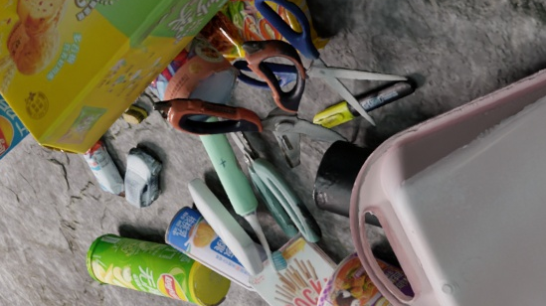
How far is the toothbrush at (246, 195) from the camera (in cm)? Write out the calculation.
Edges: (213, 133), (277, 269)
Real size across the line of sight ~ 16.0 cm
Size in the image = sqrt((277 - 213)**2 + (269 - 133)**2) = 150 px
Focal length ~ 910 px
Depth = focal length * real size / size in the image = 910 * 16.0 / 150 = 97.1 cm
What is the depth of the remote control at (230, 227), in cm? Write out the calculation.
Edges: (191, 181), (262, 270)
Real size across the line of sight ~ 12.9 cm
Size in the image = sqrt((262 - 191)**2 + (270 - 181)**2) = 114 px
Depth = focal length * real size / size in the image = 910 * 12.9 / 114 = 103.0 cm
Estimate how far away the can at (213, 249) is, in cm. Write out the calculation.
Edges: (168, 225), (252, 276)
Real size across the line of sight ~ 11.8 cm
Size in the image = sqrt((252 - 168)**2 + (276 - 225)**2) = 98 px
Depth = focal length * real size / size in the image = 910 * 11.8 / 98 = 109.6 cm
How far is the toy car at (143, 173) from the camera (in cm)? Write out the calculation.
Edges: (143, 149), (139, 208)
Real size across the line of sight ~ 7.2 cm
Size in the image = sqrt((143 - 139)**2 + (208 - 149)**2) = 59 px
Depth = focal length * real size / size in the image = 910 * 7.2 / 59 = 111.1 cm
